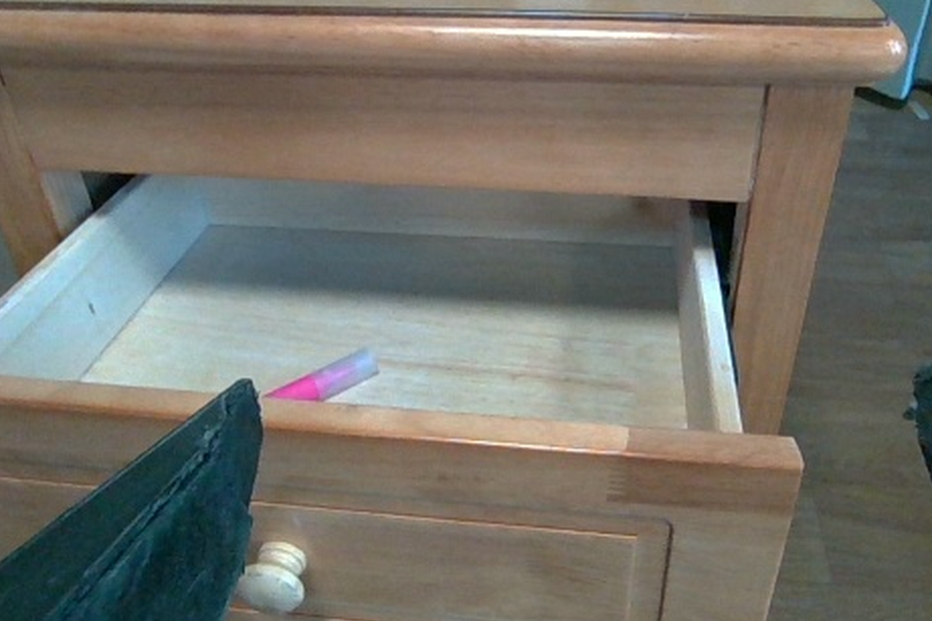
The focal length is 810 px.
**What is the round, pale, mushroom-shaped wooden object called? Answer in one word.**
Knob

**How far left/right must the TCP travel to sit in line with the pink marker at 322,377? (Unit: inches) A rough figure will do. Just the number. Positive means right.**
-4

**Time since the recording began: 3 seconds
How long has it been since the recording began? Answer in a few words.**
3 seconds

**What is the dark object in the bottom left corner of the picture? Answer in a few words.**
A gripper finger

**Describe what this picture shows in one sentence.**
A wooden piece of furniture has an open drawer with a pink pen-like item inside, while dark gripper fingers show at the edges of the view.

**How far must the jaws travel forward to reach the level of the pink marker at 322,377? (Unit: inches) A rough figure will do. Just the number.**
10

